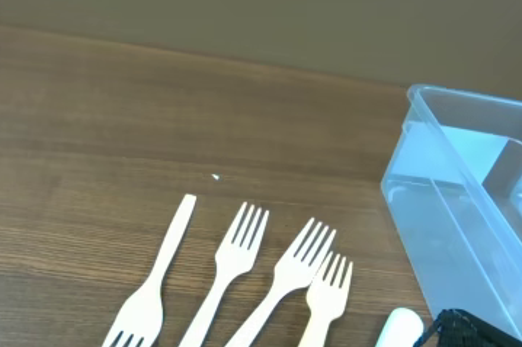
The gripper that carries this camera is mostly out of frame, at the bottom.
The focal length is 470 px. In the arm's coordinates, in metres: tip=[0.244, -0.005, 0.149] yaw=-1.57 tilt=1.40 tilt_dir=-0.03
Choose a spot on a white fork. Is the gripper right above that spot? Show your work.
White fork: at (295, 267)
Where the gripper would land: below the picture
Gap right in the picture ≈ 0.087 m
Gap up in the picture ≈ 0.172 m
Picture right, in the arm's axes = (cos(yaw), sin(yaw)) = (cos(-1.57), sin(-1.57)) = (0.001, -1.000)
Picture up, in the arm's axes = (-sin(yaw), cos(yaw)) = (1.000, 0.001)
Move = gap right × picture right + gap up × picture up = 0.087 × (0.001, -1.000) + 0.172 × (1.000, 0.001) = (0.172, -0.087) m
Goal = tip + move = (0.244, -0.005) + (0.172, -0.087) = (0.416, -0.092) m
Length of the move = √(0.172² + (-0.087)²) = 0.193 m
Lined up (within 0.02 m)? 0.193 ≥ 0.02, so no
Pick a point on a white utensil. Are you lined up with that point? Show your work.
White utensil: at (137, 324)
Where the gripper would land: below the picture
Gap right in the picture ≈ -0.017 m
Gap up in the picture ≈ 0.111 m
Picture right, in the arm's axes = (cos(yaw), sin(yaw)) = (cos(-1.57), sin(-1.57)) = (0.001, -1.000)
Picture up, in the arm's axes = (-sin(yaw), cos(yaw)) = (1.000, 0.001)
Move = gap right × picture right + gap up × picture up = -0.017 × (0.001, -1.000) + 0.111 × (1.000, 0.001) = (0.111, 0.017) m
Goal = tip + move = (0.244, -0.005) + (0.111, 0.017) = (0.355, 0.012) m
Length of the move = √(0.111² + 0.017²) = 0.112 m
Lined up (within 0.02 m)? 0.112 ≥ 0.02, so no
